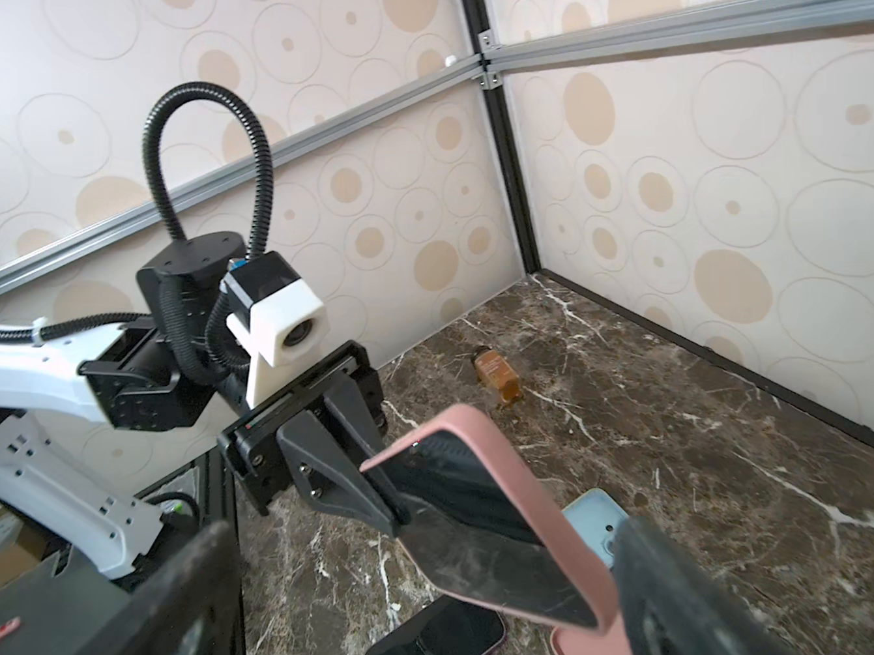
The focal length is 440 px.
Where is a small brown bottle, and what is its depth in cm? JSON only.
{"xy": [498, 377], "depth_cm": 68.6}
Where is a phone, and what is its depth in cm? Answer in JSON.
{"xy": [433, 648], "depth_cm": 45.6}
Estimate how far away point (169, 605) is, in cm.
7.2
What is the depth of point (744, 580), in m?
0.422
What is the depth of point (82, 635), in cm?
61.0
